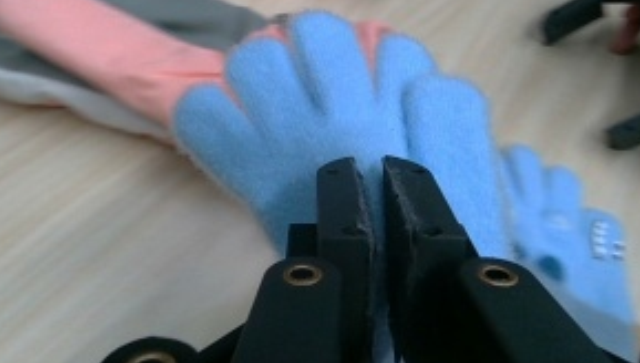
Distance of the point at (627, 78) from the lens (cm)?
approx. 31.8 centimeters
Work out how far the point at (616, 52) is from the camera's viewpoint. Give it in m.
approx. 0.329 meters
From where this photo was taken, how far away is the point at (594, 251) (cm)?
approx. 22.8 centimeters
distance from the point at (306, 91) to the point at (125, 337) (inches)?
approx. 5.0 inches
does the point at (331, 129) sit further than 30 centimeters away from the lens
no
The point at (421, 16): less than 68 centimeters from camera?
yes
